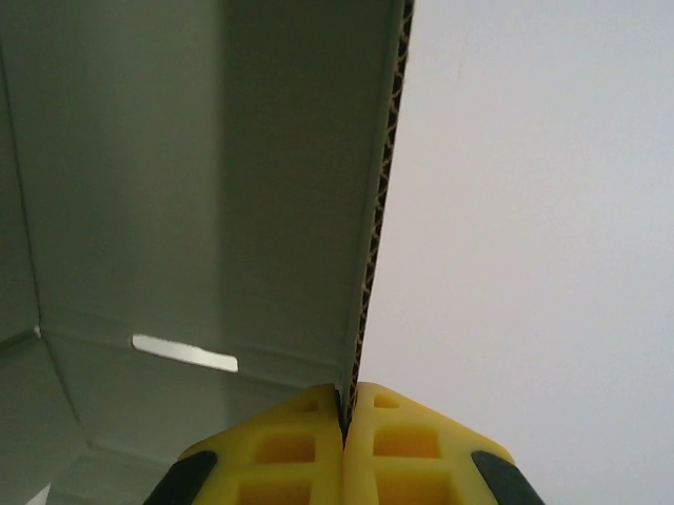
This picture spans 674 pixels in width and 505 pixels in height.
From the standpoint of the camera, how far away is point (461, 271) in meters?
0.431

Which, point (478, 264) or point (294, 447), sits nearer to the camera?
point (294, 447)

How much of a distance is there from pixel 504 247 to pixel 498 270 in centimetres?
2.5

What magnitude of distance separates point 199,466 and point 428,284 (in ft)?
1.329

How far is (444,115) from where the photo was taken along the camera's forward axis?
1.287 feet

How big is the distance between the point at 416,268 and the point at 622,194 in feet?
0.663

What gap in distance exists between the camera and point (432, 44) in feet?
1.243

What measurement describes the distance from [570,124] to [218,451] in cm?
39.9

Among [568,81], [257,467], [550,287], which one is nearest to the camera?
[257,467]

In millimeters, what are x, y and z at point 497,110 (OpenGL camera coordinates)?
(145, 130, -376)

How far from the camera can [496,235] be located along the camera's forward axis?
40.9 cm

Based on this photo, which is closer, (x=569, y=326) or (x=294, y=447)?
(x=294, y=447)

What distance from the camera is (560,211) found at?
385 millimetres

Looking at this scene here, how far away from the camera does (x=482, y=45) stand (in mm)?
364

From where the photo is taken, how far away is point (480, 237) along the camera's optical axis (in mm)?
414

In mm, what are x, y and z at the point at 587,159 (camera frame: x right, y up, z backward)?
(222, 83, -366)

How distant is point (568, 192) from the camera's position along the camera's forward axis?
37.8cm

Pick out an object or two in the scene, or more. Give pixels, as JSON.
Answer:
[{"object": "paper box", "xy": [211, 158]}]
